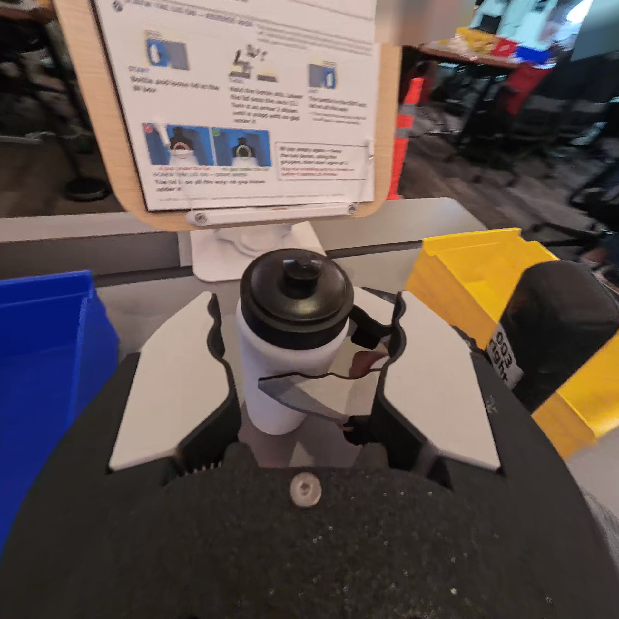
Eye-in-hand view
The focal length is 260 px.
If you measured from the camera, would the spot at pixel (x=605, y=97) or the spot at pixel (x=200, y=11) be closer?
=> The spot at pixel (x=200, y=11).
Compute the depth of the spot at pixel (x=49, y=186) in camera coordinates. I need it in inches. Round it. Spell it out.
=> Sixty inches.
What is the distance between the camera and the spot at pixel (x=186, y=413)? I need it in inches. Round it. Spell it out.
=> Three inches.
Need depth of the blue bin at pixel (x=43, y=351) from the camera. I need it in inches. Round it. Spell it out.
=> Twelve inches.
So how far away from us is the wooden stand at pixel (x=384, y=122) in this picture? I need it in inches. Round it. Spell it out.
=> Thirteen inches.
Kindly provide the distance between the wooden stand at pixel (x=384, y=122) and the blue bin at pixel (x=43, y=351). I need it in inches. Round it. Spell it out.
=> Twenty inches.
